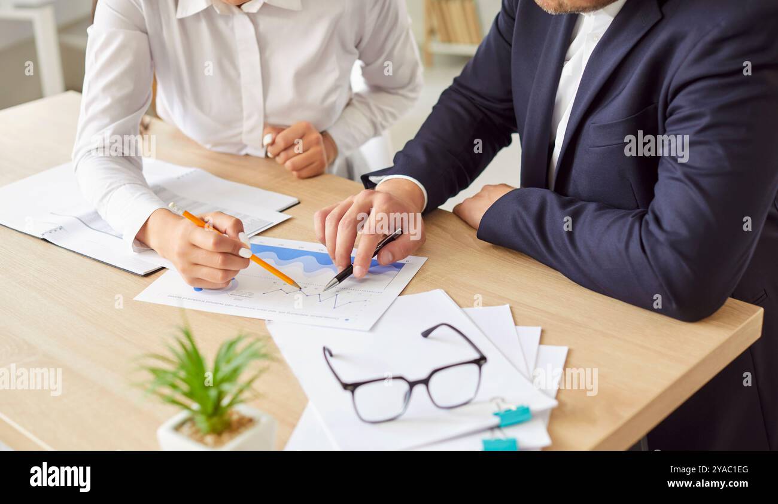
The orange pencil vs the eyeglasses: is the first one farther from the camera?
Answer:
Yes.
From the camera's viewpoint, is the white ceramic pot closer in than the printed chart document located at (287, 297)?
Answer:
Yes.
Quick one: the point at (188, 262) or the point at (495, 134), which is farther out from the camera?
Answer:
point at (495, 134)
